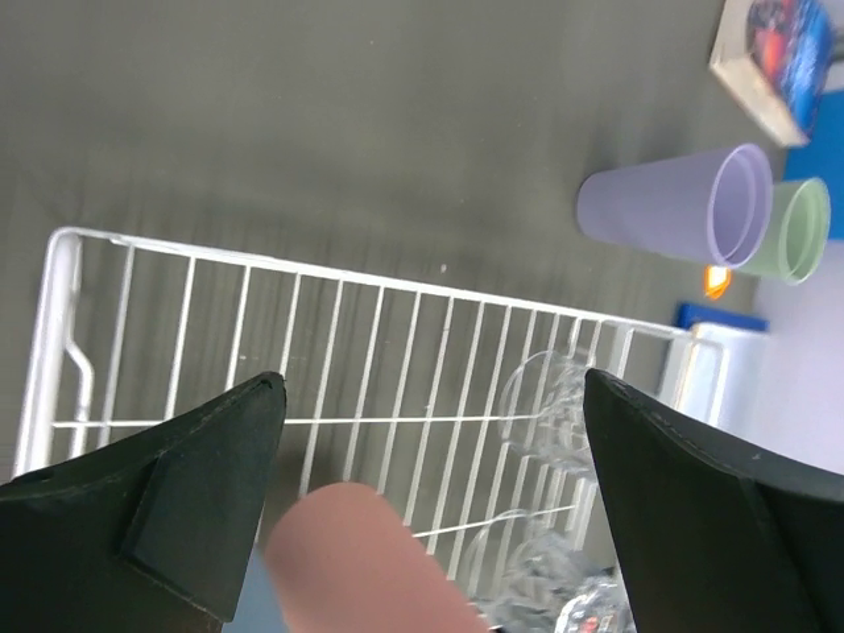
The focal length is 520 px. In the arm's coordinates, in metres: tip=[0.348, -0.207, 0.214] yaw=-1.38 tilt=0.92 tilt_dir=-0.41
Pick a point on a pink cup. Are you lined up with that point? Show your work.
Pink cup: pixel (364, 555)
Spot straight below the gripper: (240, 310)
Error right in the image: about 0.024 m
Error up in the image: about -0.114 m
Image right, in the arm's axes = (cos(yaw), sin(yaw)) = (cos(-1.38), sin(-1.38)) = (0.190, -0.982)
Image up, in the arm's axes = (-sin(yaw), cos(yaw)) = (0.982, 0.190)
Move = error right * image right + error up * image up = 0.024 * (0.190, -0.982) + (-0.114) * (0.982, 0.190) = (-0.107, -0.045) m
New position = tip + move = (0.348, -0.207) + (-0.107, -0.045) = (0.241, -0.252) m
Distance to move = sqrt((-0.107)^2 + (-0.045)^2) = 0.116 m
Lined up (within 0.02 m)? 0.116 >= 0.02, so no
